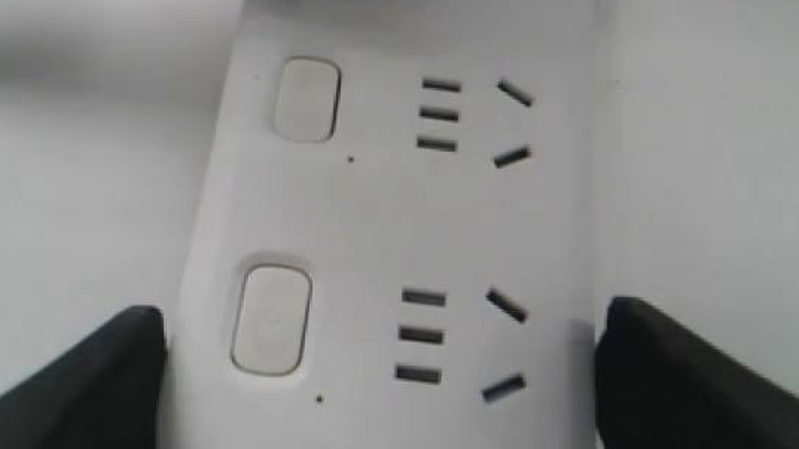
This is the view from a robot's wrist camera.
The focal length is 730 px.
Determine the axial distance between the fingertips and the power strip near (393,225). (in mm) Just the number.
8

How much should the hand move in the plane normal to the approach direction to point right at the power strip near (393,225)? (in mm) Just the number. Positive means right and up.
(1, 25)

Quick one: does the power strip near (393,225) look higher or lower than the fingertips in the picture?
Higher.

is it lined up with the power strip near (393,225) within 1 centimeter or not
No.

